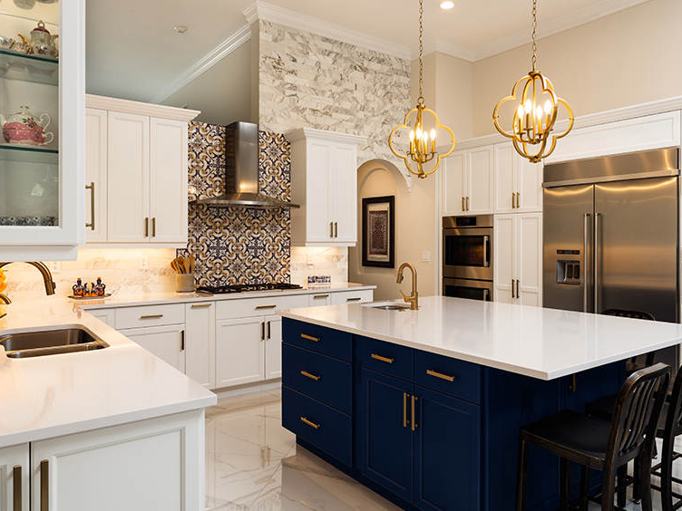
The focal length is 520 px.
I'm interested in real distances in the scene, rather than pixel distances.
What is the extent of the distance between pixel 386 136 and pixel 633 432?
15.8 ft

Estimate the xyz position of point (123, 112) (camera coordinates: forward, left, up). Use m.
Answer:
(4.38, 1.79, 1.18)

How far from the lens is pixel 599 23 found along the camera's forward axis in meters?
5.13

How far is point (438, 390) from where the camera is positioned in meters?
2.35

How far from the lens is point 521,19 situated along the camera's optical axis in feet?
17.7

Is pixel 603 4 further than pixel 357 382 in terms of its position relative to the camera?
Yes

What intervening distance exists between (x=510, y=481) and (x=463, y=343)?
62cm

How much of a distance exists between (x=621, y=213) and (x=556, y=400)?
8.09ft

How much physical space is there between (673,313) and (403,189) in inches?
132

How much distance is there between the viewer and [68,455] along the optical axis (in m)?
1.43

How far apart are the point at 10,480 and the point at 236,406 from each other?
3.15 metres

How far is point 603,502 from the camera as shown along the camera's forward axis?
6.24 ft

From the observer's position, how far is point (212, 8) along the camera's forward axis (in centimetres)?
529

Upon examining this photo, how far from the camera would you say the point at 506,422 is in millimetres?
2209

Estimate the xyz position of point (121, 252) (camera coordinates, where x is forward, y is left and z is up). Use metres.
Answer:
(4.69, 1.94, 0.03)

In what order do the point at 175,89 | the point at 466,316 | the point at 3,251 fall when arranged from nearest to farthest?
the point at 3,251, the point at 466,316, the point at 175,89

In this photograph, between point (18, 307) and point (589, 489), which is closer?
point (589, 489)

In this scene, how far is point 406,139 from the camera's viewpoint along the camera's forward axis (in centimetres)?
632

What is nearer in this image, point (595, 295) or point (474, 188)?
point (595, 295)

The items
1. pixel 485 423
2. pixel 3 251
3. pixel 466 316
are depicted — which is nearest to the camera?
pixel 3 251

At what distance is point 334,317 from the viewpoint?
3.11 metres

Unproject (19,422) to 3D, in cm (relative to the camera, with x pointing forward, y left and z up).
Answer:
(140, 84, -44)

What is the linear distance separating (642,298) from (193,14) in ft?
16.6
